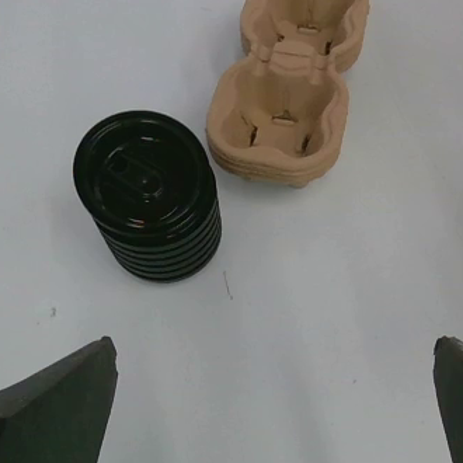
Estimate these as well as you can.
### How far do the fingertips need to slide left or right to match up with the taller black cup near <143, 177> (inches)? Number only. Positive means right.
-3.6

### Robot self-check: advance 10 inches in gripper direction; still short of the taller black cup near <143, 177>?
No

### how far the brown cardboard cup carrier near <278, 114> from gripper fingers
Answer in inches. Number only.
14.1

